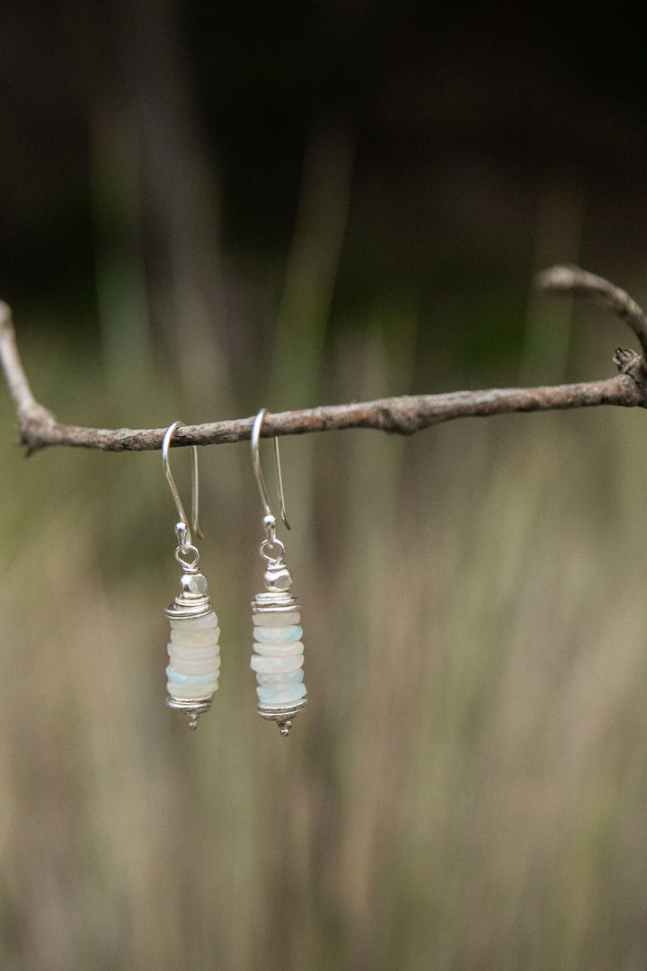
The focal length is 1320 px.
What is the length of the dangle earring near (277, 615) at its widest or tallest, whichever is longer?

4.6 cm

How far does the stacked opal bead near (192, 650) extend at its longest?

2.2 cm

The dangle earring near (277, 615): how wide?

0.7 cm

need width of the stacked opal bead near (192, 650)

0.7 cm

